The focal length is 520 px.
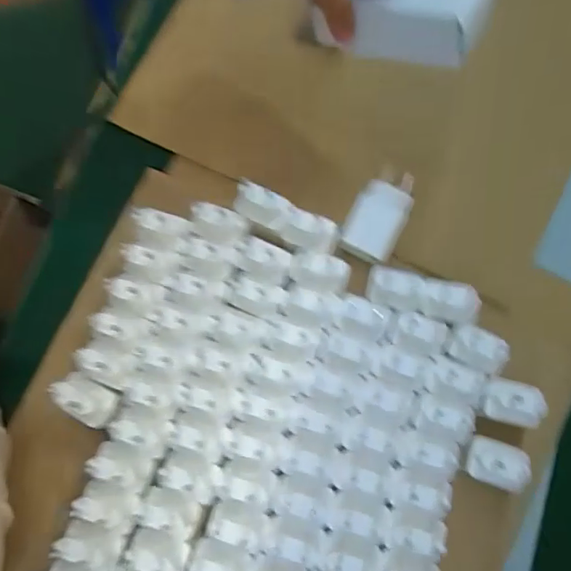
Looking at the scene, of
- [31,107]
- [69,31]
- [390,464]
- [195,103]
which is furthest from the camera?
[31,107]

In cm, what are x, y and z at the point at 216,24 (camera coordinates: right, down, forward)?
(-5.5, -21.5, 44.6)

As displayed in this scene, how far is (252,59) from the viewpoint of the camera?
456mm

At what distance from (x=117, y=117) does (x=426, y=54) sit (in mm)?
294

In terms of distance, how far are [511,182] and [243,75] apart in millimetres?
391

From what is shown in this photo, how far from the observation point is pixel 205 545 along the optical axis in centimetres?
35.6

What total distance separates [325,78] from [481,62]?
24.1 centimetres

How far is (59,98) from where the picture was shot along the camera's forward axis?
604mm

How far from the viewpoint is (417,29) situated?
1.038 ft

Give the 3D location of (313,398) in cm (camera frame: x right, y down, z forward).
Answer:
(2.2, 8.2, 37.5)

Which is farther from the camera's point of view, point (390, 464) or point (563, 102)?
point (563, 102)

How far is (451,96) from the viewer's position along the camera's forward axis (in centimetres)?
62.2

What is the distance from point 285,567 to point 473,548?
0.163 metres

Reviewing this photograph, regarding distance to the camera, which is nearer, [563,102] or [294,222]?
[294,222]

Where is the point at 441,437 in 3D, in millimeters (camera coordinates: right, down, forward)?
(112, 108, 359)

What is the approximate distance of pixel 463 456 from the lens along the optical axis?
0.353 m

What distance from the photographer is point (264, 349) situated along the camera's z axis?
38.6 cm

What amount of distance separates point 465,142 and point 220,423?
486 mm

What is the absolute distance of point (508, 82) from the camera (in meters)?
0.586

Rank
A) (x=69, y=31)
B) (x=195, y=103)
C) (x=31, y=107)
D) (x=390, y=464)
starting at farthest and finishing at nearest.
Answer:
1. (x=31, y=107)
2. (x=69, y=31)
3. (x=195, y=103)
4. (x=390, y=464)

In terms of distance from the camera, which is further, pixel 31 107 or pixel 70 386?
pixel 31 107

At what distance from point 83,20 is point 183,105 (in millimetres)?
142

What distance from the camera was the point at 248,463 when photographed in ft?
1.210
